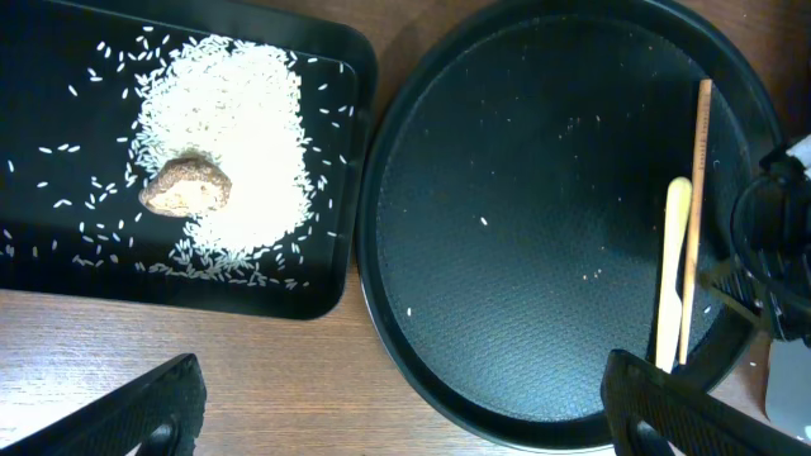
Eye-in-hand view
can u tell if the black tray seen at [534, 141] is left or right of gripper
right
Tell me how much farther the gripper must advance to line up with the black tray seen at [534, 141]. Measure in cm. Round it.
25
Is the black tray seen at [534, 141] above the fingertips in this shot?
yes
